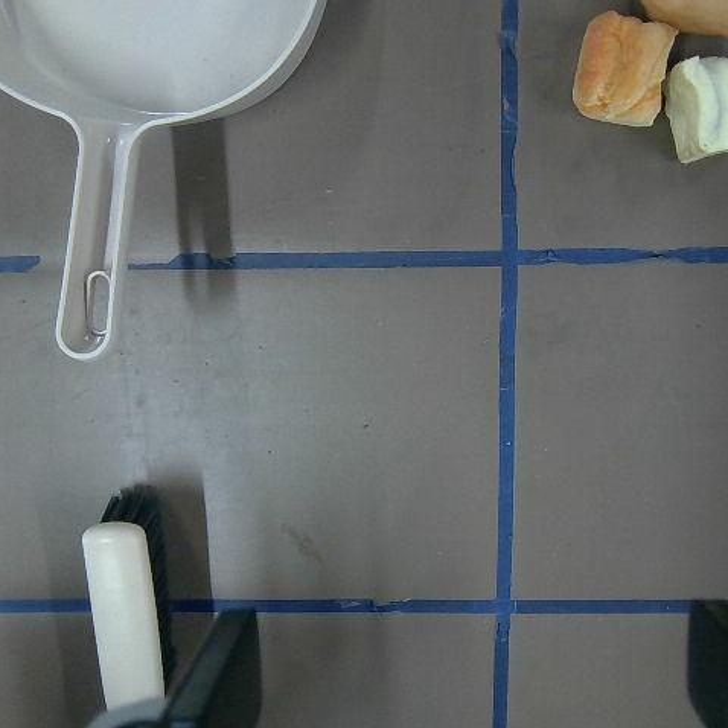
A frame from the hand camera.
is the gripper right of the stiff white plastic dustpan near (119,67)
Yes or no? yes
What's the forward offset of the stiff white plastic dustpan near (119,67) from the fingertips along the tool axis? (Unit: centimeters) About 29.8 centimeters.
